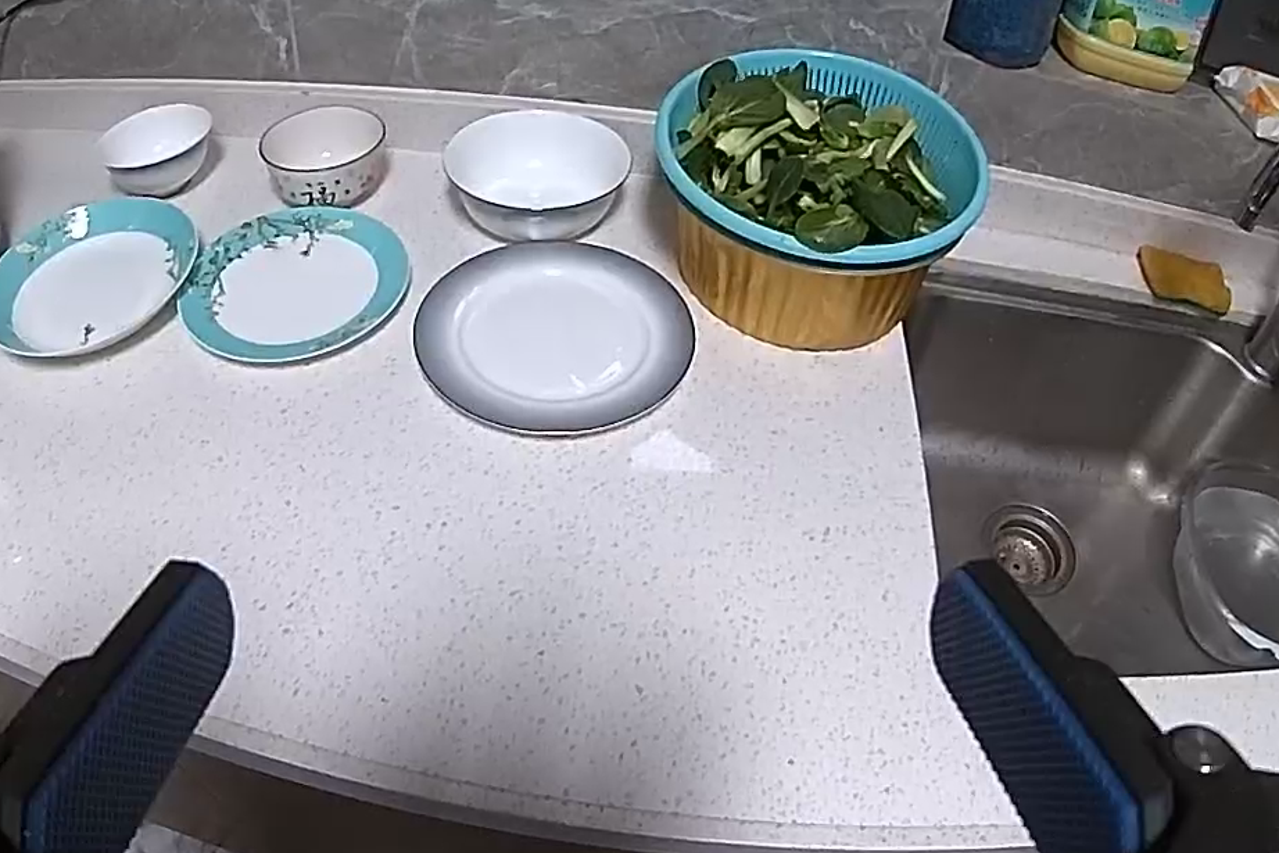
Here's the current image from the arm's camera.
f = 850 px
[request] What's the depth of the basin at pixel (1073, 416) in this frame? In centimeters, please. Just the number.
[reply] 82.2
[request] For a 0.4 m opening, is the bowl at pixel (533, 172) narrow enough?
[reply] yes
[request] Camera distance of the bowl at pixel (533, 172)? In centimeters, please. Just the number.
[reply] 78.6
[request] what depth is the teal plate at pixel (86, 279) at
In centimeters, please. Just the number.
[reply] 67.1
